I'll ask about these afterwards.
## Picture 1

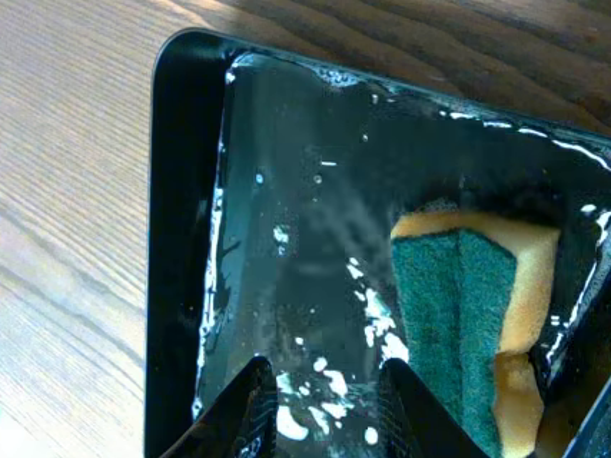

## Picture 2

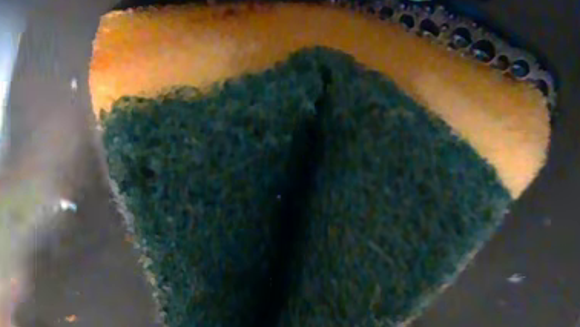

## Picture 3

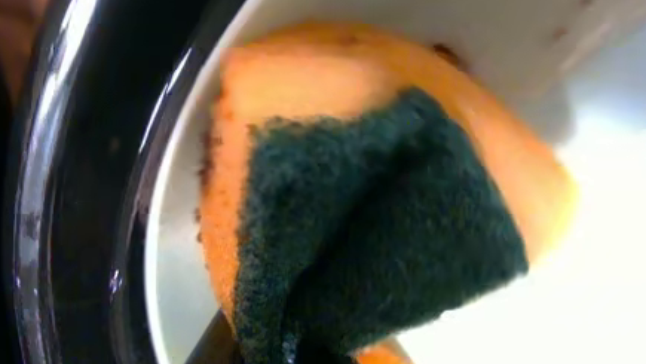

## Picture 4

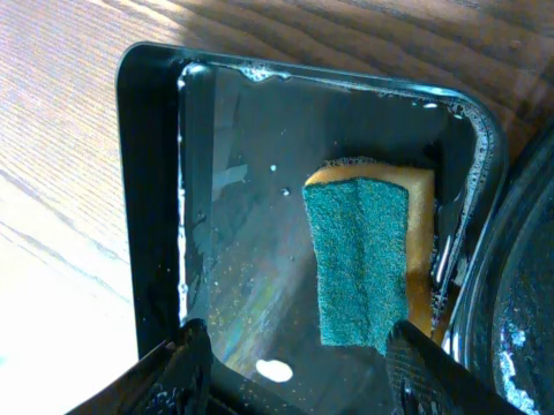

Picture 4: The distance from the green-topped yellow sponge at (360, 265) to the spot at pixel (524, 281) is 7.2 centimetres.
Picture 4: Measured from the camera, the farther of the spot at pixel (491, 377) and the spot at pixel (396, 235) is the spot at pixel (491, 377).
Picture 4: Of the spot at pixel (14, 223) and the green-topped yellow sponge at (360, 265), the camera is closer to the green-topped yellow sponge at (360, 265).
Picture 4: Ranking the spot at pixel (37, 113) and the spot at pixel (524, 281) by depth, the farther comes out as the spot at pixel (37, 113).
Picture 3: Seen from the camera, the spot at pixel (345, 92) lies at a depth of 7.5 centimetres.
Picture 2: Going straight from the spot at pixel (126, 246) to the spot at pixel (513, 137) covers 7.1 centimetres.
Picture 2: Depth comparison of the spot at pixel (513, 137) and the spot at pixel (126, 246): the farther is the spot at pixel (126, 246).
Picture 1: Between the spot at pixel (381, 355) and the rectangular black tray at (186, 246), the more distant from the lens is the rectangular black tray at (186, 246).
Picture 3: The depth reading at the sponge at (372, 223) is 7.8 centimetres.
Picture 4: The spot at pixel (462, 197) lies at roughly 16.1 centimetres from the camera.
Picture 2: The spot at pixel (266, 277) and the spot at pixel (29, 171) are 5.1 centimetres apart.
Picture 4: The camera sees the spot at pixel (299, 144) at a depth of 19.7 centimetres.
